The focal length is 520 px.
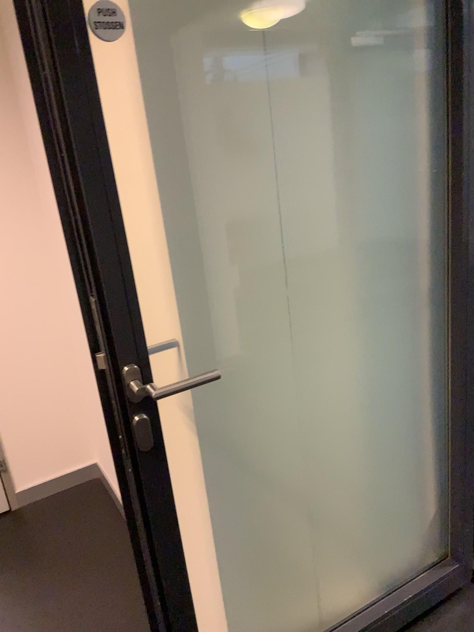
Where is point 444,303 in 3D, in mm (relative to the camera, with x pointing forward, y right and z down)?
(1473, 585, -15)

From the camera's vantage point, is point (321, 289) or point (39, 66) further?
point (321, 289)

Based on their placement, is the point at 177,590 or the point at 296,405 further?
the point at 296,405

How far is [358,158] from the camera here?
1.26m

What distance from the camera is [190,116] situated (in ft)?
3.39

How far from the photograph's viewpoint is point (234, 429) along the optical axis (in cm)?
124

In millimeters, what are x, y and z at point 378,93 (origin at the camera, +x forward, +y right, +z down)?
(1245, 337, -511)

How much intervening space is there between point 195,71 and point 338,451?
1.01m

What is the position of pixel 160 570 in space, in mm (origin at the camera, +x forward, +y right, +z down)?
(1086, -156, 541)

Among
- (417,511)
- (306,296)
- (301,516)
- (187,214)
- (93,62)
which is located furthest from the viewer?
(417,511)

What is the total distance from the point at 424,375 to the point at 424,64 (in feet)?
2.74

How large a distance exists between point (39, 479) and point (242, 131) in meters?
2.05

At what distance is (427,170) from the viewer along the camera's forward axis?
4.47ft

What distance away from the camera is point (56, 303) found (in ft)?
7.68

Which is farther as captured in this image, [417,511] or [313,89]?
[417,511]

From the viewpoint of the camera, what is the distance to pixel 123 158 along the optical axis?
108 cm

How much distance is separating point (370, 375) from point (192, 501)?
1.88 feet

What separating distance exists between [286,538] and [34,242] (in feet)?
5.07

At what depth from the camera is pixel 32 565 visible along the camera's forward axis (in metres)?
2.05

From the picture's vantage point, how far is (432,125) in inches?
51.6

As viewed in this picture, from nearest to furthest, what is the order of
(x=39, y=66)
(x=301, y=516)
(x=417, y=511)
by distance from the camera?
(x=39, y=66) < (x=301, y=516) < (x=417, y=511)

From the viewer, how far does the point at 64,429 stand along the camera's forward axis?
8.19 ft

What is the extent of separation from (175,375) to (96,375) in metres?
0.20
